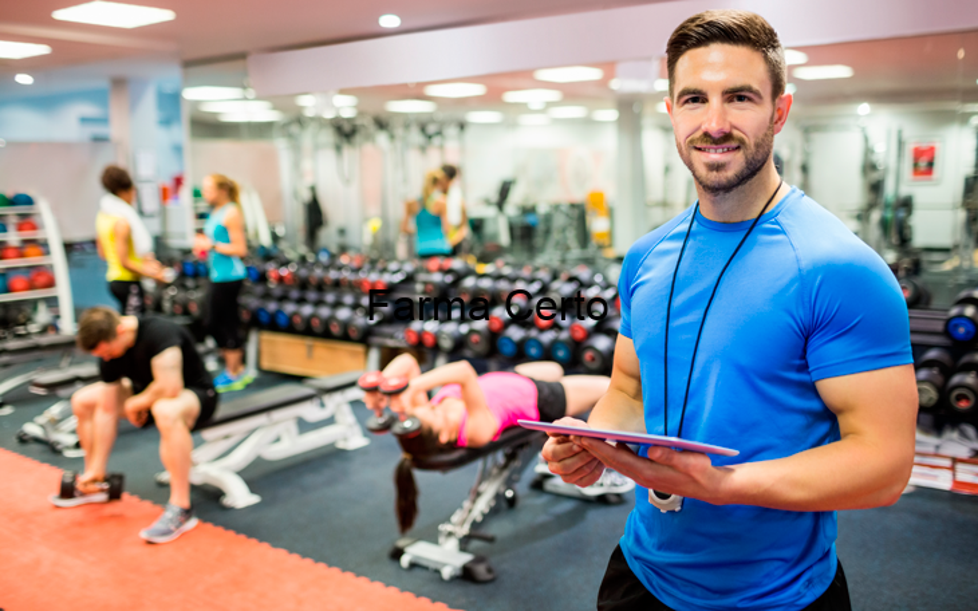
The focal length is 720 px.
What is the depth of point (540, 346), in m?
3.912
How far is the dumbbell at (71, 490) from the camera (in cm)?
314.5
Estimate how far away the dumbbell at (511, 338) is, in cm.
402.3
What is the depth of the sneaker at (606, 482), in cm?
310.9
